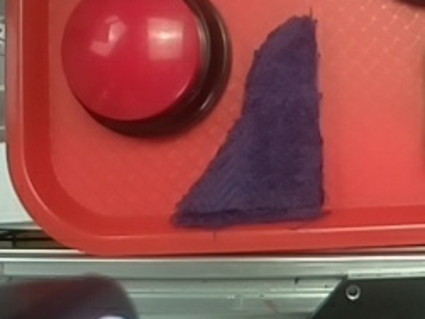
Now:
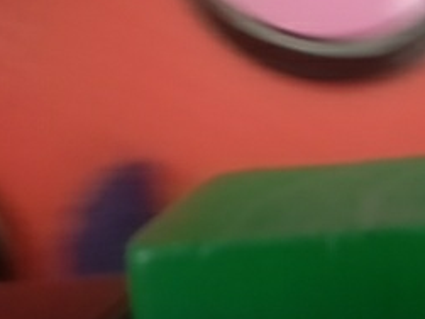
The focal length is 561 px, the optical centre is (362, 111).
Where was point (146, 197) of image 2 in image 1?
[308, 31]
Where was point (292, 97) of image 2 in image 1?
[393, 8]
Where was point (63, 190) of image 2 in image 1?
[267, 27]
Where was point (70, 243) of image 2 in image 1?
[270, 50]
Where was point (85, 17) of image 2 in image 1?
out of view
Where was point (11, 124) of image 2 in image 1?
out of view
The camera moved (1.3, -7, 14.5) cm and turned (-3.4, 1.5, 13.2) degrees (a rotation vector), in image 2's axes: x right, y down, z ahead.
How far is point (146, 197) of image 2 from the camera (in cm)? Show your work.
Match in image 1: (308, 31)
Lens distortion: small
With the camera's turn undone = (308, 31) rotated by (3.4, -1.5, -13.2) degrees = (272, 13)
Disparity in y = 13 − 197 = -184 px
Pixels from centre = 13 − 111 = -98 px
Depth = (focal length × move down − pixels from centre × move ahead) ÷ disparity = (561 × (-7) − (-98) × 14.5) ÷ (-184) = (-3927 − (-1421)) ÷ (-184) = -2506 ÷ (-184) = 13.6 cm
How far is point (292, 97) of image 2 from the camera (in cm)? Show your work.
Match in image 1: (393, 8)
Lens distortion: small
With the camera's turn undone = (393, 8) rotated by (3.4, -1.5, -13.2) degrees = (350, -29)
Disparity in y = -29 − 97 = -126 px
Pixels from centre = -29 − 111 = -140 px
Depth = (focal length × move down − pixels from centre × move ahead) ÷ disparity = (561 × (-7) − (-140) × 14.5) ÷ (-126) = (-3927 − (-2030)) ÷ (-126) = -1897 ÷ (-126) = 15.1 cm
